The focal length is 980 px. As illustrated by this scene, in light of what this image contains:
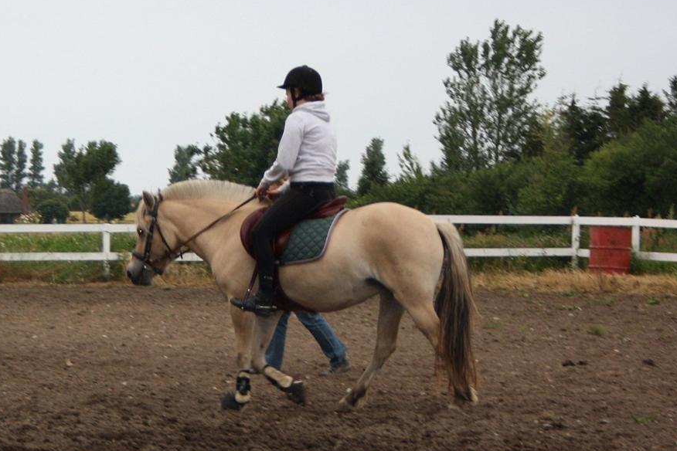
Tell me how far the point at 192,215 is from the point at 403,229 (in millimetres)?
1892

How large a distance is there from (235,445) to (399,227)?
6.13 ft

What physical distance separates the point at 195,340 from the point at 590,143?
3040 cm

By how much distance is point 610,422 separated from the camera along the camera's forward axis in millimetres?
6599

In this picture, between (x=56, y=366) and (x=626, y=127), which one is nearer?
(x=56, y=366)

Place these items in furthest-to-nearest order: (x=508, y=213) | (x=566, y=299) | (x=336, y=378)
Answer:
(x=508, y=213) > (x=566, y=299) > (x=336, y=378)

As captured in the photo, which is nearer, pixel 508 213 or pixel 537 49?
pixel 508 213

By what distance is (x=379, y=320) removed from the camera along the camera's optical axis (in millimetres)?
7217

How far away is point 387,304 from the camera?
283 inches

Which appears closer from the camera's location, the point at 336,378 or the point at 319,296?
the point at 319,296

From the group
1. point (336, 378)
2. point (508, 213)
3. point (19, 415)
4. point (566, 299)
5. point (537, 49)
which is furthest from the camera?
point (537, 49)

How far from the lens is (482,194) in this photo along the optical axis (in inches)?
1501

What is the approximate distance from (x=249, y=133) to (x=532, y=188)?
14.5 m

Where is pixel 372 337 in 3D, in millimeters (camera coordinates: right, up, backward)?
(386, -1266, -11063)

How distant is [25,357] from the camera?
30.0 ft

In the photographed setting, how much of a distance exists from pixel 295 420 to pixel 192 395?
4.04ft

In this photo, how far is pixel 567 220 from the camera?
17977 millimetres

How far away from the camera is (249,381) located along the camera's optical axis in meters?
6.98

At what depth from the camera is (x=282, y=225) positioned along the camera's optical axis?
694 cm

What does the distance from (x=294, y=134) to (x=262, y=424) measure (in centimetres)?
200

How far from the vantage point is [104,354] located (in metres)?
9.52

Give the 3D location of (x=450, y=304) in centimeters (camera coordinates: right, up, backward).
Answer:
(79, -56, -701)

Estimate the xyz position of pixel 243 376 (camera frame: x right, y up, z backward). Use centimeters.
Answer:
(-68, -108, -697)
